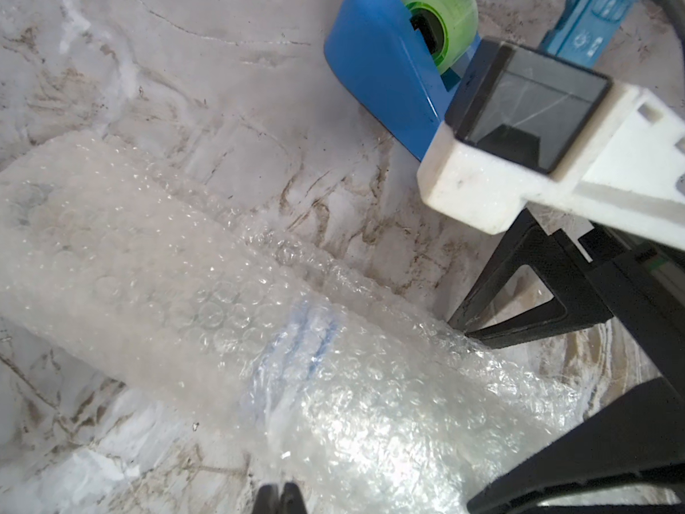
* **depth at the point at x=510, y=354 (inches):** 9.8
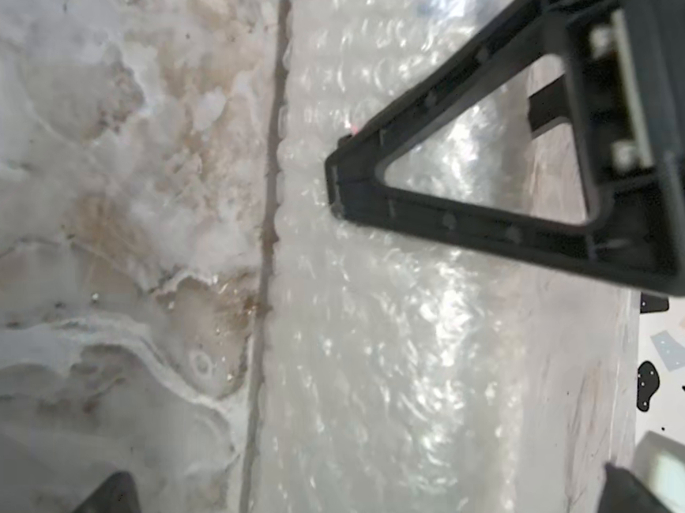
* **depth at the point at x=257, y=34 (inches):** 6.1
